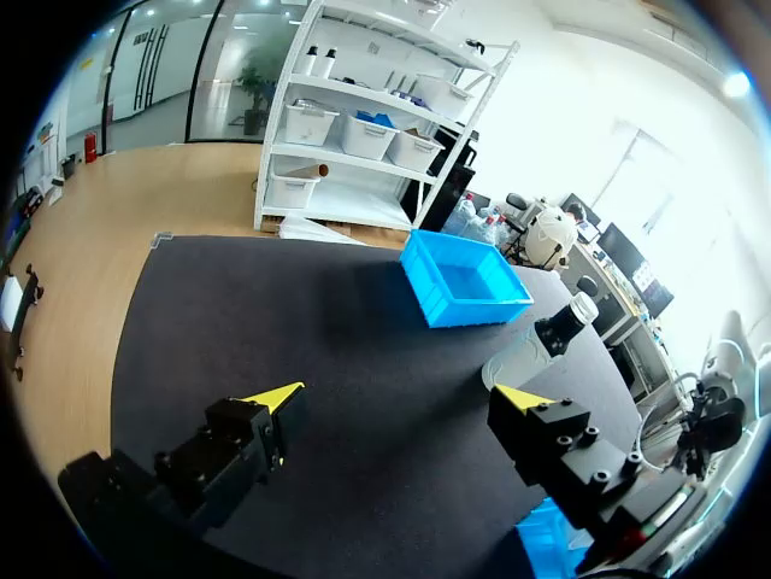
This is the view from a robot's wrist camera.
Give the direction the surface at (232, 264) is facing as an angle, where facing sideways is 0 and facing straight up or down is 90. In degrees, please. about 90°
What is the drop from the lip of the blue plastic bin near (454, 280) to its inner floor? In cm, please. about 6.8 cm
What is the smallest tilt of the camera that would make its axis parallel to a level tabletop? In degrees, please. about 42°
